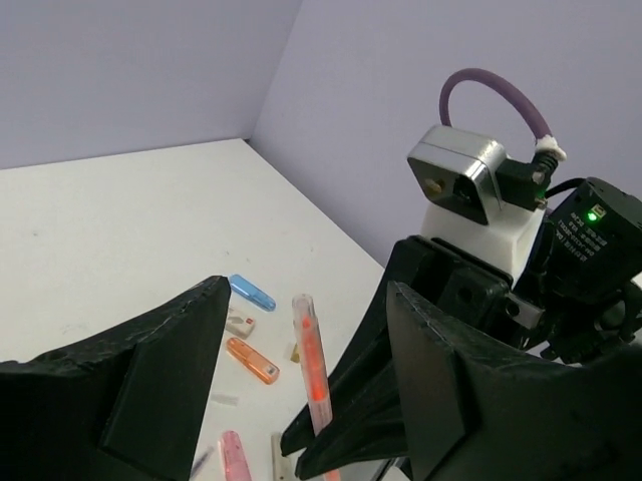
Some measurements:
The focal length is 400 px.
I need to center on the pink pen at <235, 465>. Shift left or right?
Hmm, left.
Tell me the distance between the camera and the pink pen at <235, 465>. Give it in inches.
17 in from the camera.
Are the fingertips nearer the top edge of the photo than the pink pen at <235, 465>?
Yes.
